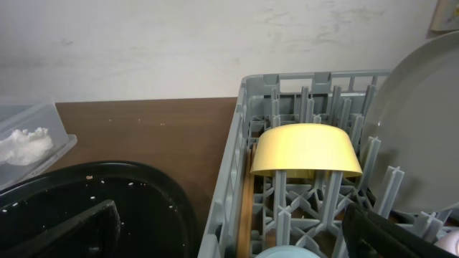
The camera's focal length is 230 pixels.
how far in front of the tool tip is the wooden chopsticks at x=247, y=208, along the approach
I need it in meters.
0.151 meters
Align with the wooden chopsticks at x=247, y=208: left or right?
Right
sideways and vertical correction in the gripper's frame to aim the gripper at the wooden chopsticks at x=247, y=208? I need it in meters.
Right by 0.024 meters and down by 0.140 meters
